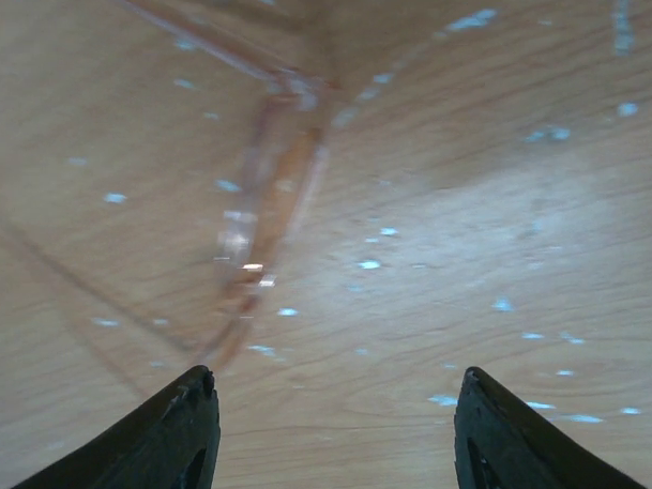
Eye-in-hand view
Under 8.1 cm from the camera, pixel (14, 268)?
no
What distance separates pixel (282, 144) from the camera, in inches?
around 5.3 in
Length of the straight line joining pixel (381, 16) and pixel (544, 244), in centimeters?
around 8.4 cm
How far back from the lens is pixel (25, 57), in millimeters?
around 140 mm
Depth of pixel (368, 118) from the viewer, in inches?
around 4.9 in
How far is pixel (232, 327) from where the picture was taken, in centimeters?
around 17.9 cm
